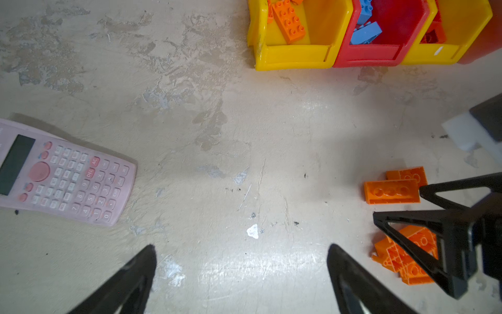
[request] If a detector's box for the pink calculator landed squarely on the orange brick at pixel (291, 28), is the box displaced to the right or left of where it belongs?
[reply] right
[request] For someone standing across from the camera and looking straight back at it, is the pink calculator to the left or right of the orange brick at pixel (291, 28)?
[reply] right
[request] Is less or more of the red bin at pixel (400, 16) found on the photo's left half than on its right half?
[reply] less
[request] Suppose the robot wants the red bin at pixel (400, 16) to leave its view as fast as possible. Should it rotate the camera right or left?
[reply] left
